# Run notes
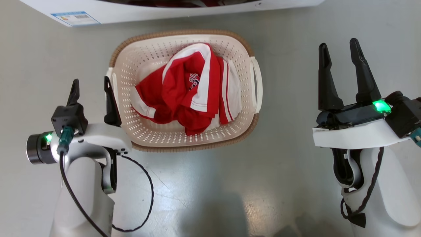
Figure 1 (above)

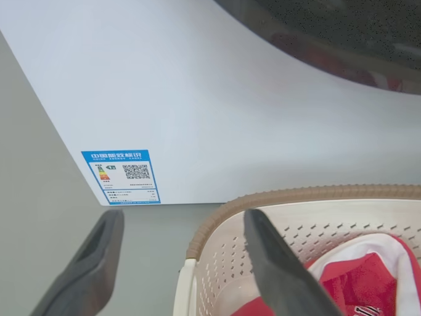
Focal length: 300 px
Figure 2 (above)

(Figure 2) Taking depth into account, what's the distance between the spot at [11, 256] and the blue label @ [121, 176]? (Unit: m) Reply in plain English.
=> Straight line: 0.199 m.
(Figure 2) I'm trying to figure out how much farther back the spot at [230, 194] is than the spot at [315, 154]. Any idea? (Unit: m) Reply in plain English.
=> I'd say 0.064 m.
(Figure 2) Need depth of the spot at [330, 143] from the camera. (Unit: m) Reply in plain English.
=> 0.287 m, roughly.
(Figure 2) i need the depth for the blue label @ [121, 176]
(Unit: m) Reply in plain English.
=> Maybe 0.339 m.
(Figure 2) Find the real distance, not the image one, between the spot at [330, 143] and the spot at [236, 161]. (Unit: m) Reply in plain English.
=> My estimate is 0.089 m.
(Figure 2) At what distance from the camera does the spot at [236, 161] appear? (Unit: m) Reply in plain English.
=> I'd estimate 0.311 m.
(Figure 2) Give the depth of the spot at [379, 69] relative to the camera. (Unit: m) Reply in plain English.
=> I'd say 0.181 m.
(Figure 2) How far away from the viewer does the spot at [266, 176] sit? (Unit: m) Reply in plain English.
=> 0.333 m, roughly.
